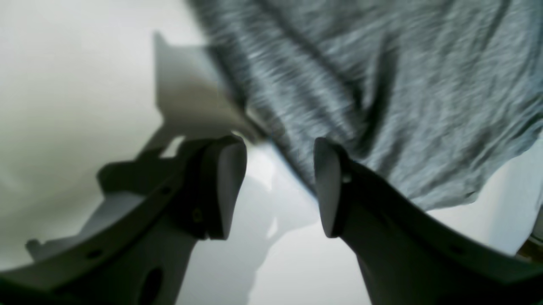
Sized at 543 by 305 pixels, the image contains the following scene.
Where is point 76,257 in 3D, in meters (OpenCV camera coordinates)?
(-0.042, 0.022, 0.049)

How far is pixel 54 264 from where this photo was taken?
4.6 cm

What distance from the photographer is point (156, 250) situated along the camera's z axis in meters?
0.06

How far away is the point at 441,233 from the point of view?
0.176 feet

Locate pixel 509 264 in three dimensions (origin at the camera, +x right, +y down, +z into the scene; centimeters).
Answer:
(4.6, 2.2, 4.4)

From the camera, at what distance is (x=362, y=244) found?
0.247ft

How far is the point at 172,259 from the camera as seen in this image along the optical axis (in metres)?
0.07

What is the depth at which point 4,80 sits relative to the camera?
0.07 meters

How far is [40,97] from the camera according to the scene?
0.08 m

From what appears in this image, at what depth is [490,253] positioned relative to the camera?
1.88 inches

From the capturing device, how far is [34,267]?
0.04 meters

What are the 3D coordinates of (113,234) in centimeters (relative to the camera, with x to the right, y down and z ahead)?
(-4.0, 2.0, 5.7)
